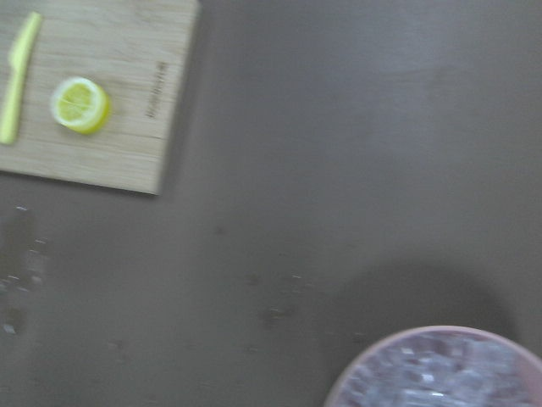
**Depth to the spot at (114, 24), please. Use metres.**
0.444 metres.

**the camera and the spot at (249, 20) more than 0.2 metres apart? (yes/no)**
Yes.

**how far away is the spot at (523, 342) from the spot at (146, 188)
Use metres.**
0.421 metres.

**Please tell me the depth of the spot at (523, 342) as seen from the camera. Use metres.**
0.385 metres.

